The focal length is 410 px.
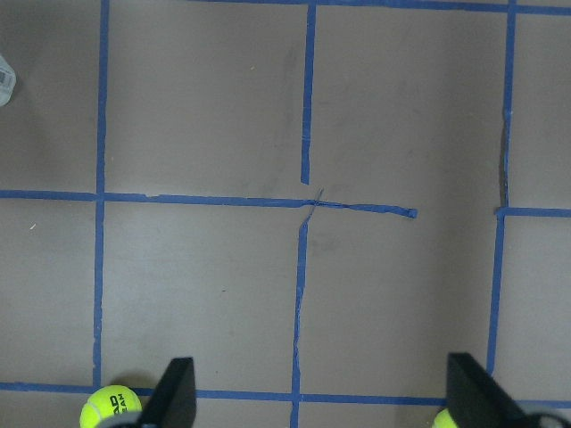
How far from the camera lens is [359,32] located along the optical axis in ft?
1.595

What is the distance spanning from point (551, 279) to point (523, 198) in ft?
0.345

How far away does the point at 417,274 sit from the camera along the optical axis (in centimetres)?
49.9

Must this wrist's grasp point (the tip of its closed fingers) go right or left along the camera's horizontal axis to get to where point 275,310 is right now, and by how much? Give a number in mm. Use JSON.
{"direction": "left", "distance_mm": 26}

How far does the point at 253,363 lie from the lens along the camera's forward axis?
1.651 ft

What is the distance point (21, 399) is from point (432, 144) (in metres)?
0.587

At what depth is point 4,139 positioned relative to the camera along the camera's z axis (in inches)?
19.32

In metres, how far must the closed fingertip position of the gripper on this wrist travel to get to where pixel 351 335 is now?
0.359

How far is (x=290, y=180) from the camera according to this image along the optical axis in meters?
0.494

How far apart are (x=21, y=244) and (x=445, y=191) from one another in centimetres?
51.2

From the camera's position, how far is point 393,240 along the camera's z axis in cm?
49.7

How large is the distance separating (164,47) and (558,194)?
19.67 inches

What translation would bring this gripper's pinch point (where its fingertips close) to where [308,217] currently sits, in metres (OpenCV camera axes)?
(0.014, -0.056, 0.335)

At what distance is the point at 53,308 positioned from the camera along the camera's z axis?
0.500 meters

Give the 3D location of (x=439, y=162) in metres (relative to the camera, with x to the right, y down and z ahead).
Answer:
(0.182, -0.063, 0.493)

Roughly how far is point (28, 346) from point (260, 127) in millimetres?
387

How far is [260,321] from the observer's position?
50.1 centimetres

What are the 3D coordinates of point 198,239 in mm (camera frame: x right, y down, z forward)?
(-105, 29, 497)

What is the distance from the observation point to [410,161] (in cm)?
49.3

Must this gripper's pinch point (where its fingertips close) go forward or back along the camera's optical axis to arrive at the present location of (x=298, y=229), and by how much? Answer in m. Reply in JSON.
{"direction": "forward", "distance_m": 0.336}

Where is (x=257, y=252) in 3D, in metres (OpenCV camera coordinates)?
(-0.035, 0.045, 0.498)

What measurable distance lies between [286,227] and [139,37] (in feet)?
0.928
